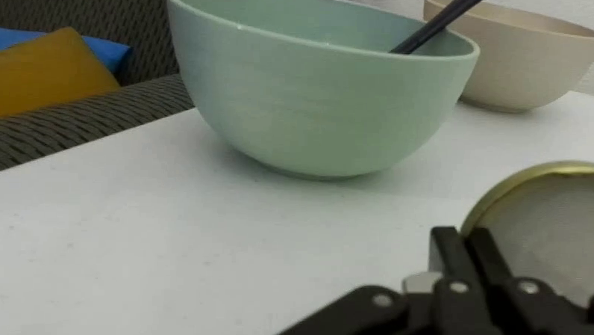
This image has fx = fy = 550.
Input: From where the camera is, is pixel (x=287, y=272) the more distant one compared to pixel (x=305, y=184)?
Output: no
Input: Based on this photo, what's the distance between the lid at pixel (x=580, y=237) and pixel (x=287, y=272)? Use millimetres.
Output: roughly 102 millimeters
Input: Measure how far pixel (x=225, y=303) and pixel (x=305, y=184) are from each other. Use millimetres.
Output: roughly 98 millimeters
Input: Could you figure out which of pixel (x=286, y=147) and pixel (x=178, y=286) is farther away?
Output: pixel (x=286, y=147)
